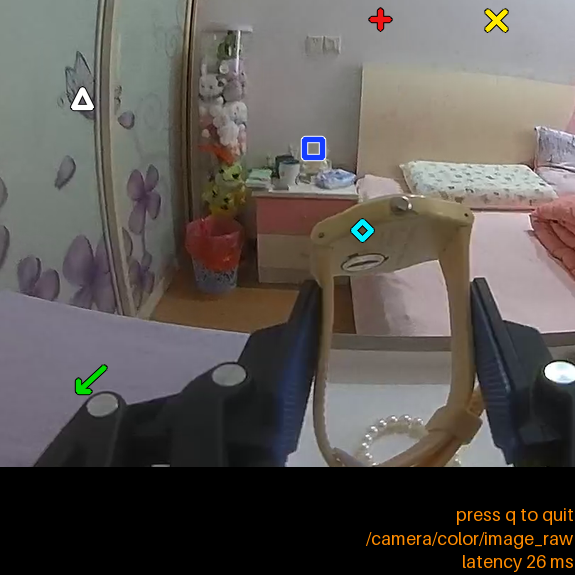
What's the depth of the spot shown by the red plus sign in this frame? Roughly 1.9 meters.
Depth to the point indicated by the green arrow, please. About 0.3 meters.
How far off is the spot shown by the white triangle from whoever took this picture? Its depth is about 1.2 meters.
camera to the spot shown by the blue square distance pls 2.2 meters or so.
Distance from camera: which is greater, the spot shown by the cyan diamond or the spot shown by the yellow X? Looks like the spot shown by the yellow X.
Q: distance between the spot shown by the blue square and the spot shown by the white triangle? roughly 1.2 meters
